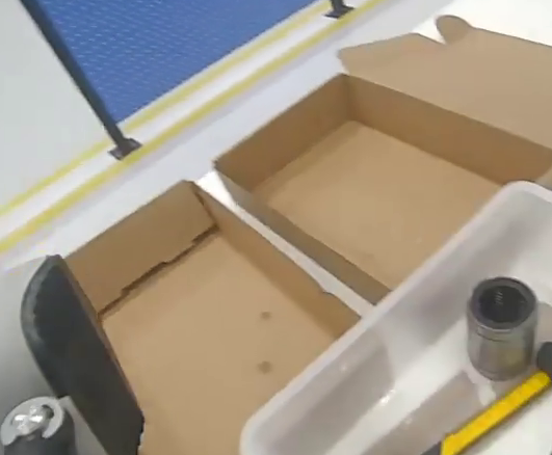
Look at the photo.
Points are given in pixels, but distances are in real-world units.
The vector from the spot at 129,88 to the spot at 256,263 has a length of two hundred twenty-one centimetres.
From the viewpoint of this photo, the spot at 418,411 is thirty-eight centimetres away.
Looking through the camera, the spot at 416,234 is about fifty-one centimetres away.
